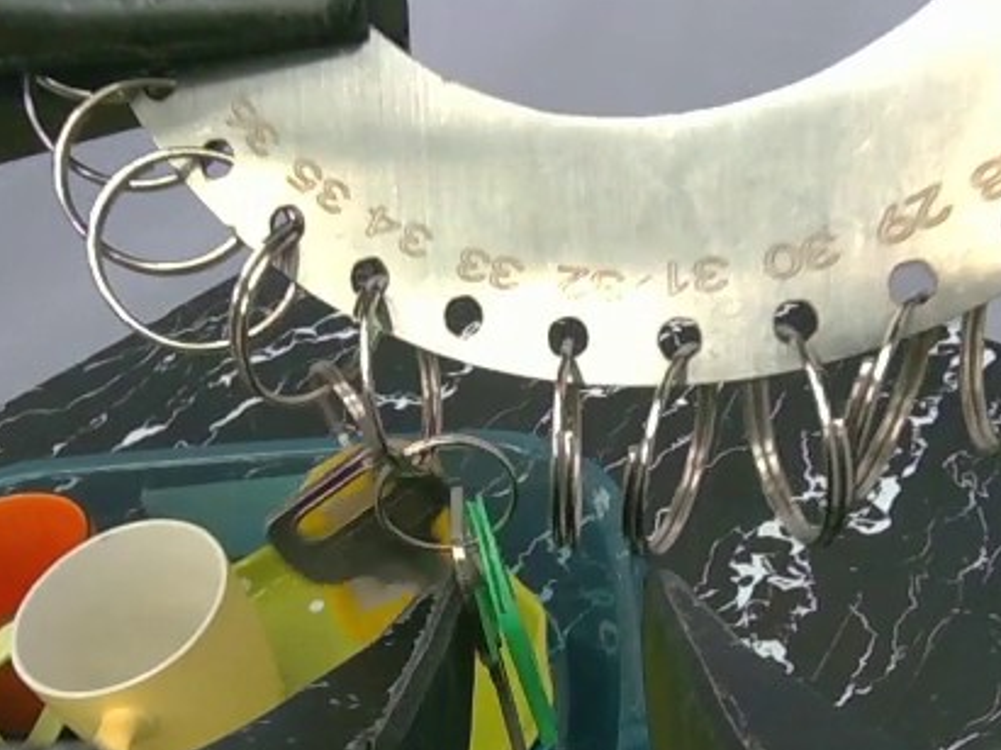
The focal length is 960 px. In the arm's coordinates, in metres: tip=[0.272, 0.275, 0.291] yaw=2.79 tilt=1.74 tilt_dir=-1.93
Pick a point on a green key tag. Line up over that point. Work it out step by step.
Green key tag: pixel (490, 592)
Spot straight below the gripper: (556, 592)
Offset right in the picture: about -0.008 m
Offset up in the picture: about -0.011 m
Picture right, in the arm's axes = (cos(yaw), sin(yaw)) = (cos(2.79), sin(2.79)) = (-0.939, 0.344)
Picture up, in the arm's axes = (-sin(yaw), cos(yaw)) = (-0.344, -0.939)
Move = offset right * picture right + offset up * picture up = -0.008 * (-0.939, 0.344) + (-0.011) * (-0.344, -0.939) = (0.011, 0.008) m
Goal = tip + move = (0.272, 0.275) + (0.011, 0.008) = (0.283, 0.283) m
Length of the move = sqrt(0.011^2 + 0.008^2) = 0.014 m
Lined up before moving (within 0.02 m)? 0.014 < 0.02, so yes
